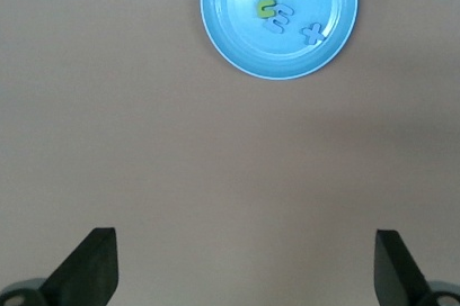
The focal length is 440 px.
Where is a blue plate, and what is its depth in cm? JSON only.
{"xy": [236, 34], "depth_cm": 58.1}
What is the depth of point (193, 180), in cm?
63.6
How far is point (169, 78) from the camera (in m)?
0.606
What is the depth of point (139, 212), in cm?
64.9
